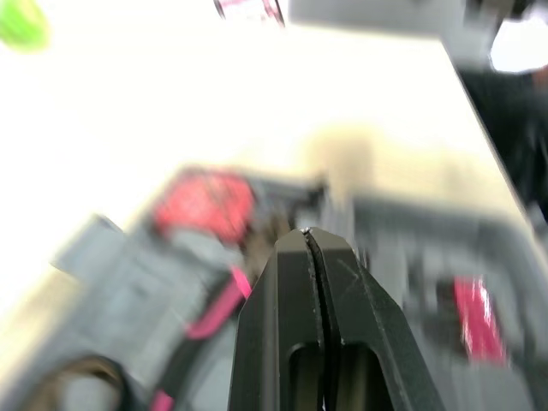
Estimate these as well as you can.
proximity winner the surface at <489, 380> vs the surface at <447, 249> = The surface at <489, 380>.
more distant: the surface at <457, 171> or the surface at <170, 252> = The surface at <457, 171>.
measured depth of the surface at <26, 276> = 18.5 centimeters.
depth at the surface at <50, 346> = 14.7 centimeters.
